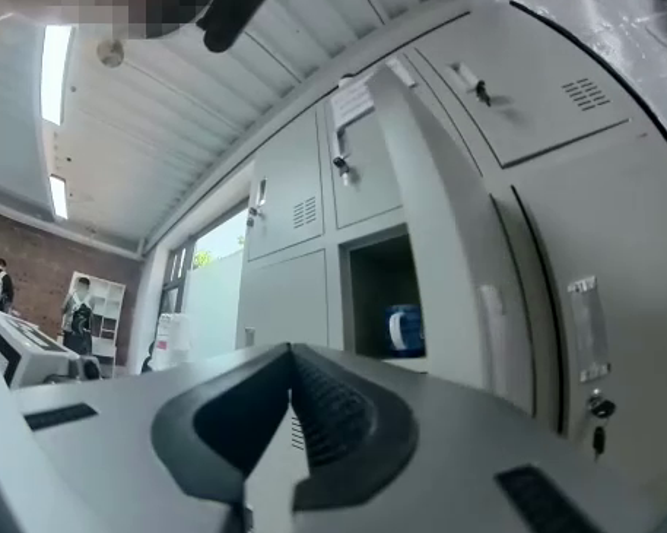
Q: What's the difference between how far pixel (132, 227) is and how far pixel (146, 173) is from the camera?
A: The gap is 1.04 metres.
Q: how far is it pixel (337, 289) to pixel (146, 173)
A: About 2.85 metres apart.
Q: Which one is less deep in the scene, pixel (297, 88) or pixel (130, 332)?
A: That's pixel (297, 88).
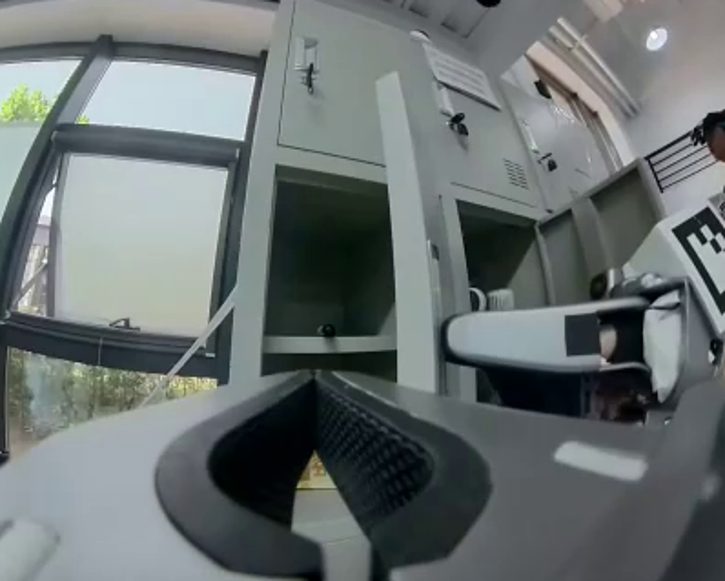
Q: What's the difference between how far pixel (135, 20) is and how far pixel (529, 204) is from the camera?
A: The gap is 0.15 metres.
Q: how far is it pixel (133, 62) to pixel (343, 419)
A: About 1.92 metres apart.
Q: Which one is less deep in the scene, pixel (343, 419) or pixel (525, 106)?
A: That's pixel (343, 419).
